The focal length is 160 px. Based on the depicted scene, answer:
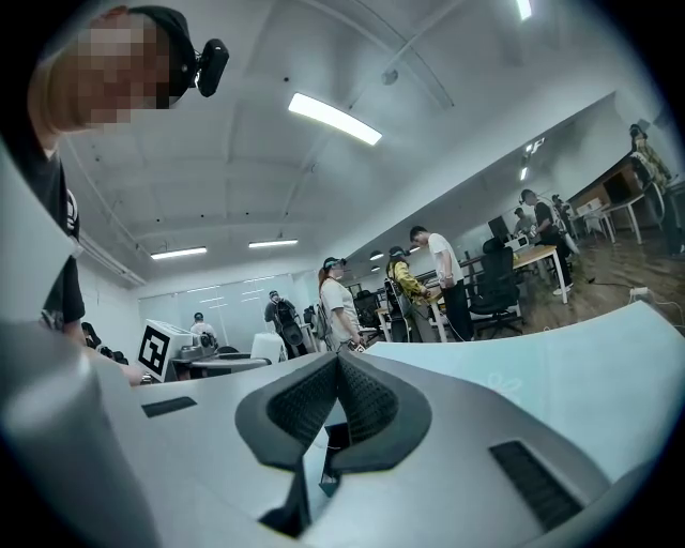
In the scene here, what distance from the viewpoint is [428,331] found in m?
1.574

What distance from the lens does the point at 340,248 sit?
464.3 cm

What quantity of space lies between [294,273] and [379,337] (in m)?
3.209

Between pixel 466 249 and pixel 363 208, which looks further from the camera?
pixel 466 249

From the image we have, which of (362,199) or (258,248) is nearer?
(362,199)

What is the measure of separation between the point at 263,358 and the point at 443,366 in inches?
22.31

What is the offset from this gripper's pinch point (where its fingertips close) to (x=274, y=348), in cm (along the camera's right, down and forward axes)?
(-8.0, 4.9, 8.5)

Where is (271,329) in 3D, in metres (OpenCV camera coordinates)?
(-1.884, 1.580, 4.053)

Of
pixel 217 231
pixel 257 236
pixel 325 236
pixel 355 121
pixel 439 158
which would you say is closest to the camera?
pixel 355 121

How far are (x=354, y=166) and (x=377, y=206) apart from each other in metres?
0.996

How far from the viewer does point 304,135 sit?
2246mm

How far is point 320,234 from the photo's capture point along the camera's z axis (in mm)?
5297

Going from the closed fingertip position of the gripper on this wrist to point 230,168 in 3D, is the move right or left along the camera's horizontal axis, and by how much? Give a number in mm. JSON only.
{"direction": "left", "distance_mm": 1971}

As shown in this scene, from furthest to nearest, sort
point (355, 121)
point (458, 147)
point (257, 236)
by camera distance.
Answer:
point (257, 236), point (458, 147), point (355, 121)

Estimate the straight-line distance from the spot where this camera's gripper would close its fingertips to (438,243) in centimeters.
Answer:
187.0

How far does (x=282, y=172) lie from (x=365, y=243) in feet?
7.967

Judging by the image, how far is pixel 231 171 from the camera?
2361 mm

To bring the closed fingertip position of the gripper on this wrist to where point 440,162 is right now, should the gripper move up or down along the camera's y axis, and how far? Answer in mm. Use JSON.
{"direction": "up", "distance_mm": 1861}

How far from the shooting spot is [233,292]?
3.882 m

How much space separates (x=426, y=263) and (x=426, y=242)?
14.239ft

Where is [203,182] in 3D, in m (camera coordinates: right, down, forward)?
(-2.544, -1.643, 2.246)

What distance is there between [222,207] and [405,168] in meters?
3.921

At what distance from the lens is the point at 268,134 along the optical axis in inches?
78.82

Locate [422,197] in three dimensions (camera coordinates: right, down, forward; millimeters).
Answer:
(1451, -1312, 2571)

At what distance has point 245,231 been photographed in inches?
159.37

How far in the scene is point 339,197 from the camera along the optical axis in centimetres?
406.6

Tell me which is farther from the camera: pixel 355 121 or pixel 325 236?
pixel 325 236
